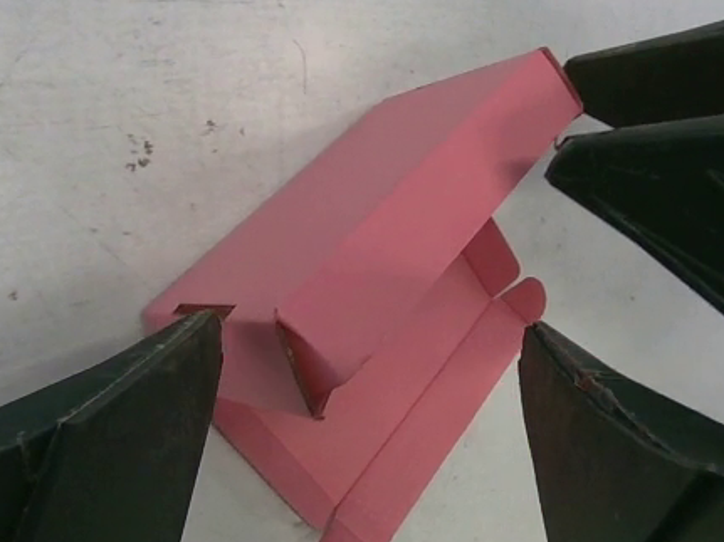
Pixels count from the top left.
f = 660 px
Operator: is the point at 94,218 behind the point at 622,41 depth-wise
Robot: No.
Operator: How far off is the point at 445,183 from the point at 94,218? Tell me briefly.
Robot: Looks like 4.2 inches.
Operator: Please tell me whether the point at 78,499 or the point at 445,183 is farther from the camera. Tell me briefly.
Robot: I'd go with the point at 445,183.
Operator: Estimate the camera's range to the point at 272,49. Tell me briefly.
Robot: It's 9.5 inches away.
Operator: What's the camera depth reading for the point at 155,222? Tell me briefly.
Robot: Estimated at 8.3 inches.
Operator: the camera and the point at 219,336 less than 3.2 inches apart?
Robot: No.
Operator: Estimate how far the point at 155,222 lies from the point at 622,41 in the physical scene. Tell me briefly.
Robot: Roughly 11.8 inches.
